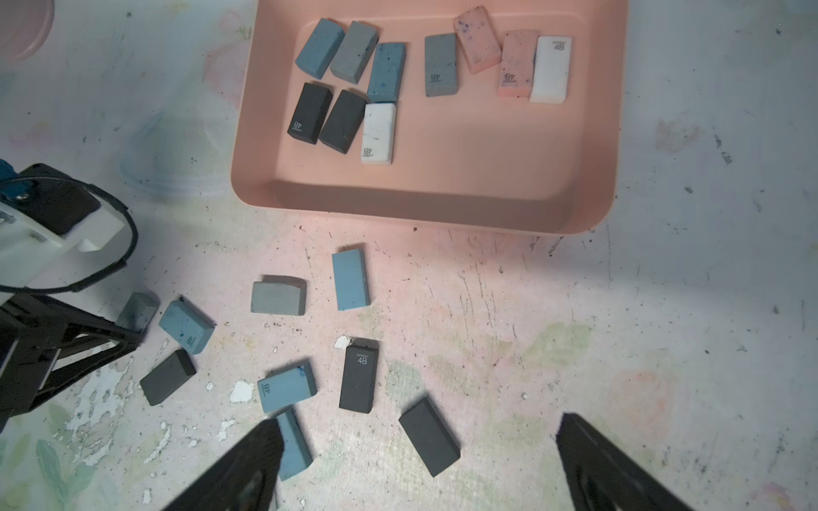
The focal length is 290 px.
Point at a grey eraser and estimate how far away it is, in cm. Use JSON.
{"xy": [359, 41], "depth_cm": 25.2}
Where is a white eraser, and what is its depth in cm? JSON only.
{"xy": [549, 89], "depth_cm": 22.0}
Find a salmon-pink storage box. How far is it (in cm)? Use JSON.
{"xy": [501, 164], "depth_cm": 23.0}
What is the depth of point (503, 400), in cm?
21.4
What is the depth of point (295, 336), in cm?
24.7
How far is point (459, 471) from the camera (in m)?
0.215
